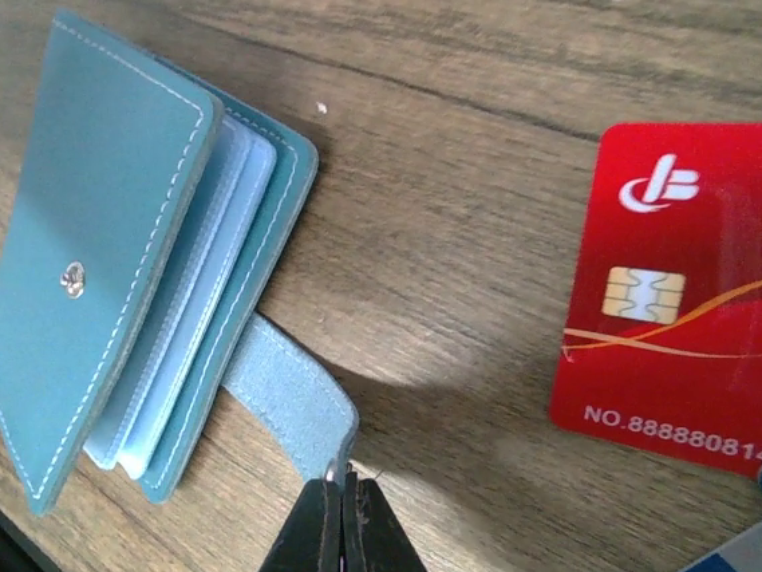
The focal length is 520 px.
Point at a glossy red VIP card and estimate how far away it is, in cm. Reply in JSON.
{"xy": [660, 365], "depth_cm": 8.7}
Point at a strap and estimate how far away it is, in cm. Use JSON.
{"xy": [279, 382], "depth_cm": 12.2}
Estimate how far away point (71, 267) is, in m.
0.122
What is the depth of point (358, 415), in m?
0.114
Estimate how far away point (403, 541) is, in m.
0.068
